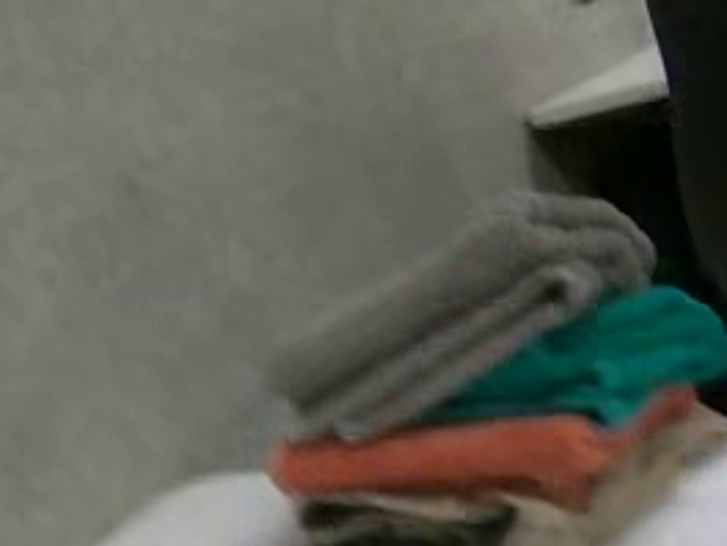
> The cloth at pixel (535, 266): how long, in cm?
23.4
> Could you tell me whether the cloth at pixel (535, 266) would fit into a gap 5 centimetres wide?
no
